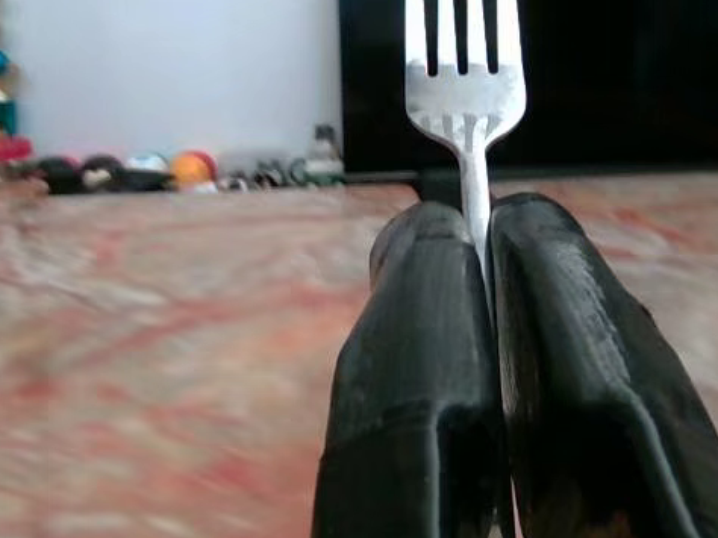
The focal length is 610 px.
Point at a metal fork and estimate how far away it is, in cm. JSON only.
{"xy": [467, 109], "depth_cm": 11.4}
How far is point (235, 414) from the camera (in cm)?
39.1
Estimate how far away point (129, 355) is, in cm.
46.2
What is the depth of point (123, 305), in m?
0.54
